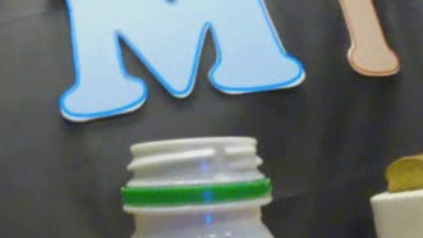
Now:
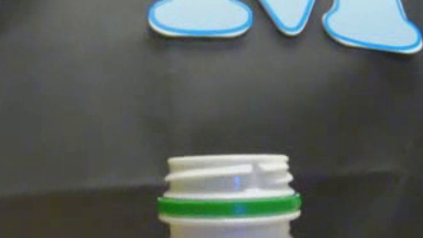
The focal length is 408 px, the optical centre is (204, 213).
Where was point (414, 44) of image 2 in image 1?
[296, 76]
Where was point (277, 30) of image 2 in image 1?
[170, 95]
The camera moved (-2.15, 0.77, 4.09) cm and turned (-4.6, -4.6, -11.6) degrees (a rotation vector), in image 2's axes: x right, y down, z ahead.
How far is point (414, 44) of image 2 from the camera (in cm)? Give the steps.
In image 1: (296, 76)
Lens distortion: too large to triangulate
Depth ≈ 21.5 cm
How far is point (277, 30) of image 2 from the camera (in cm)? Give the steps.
In image 1: (170, 95)
Lens distortion: too large to triangulate
Depth ≈ 19.9 cm
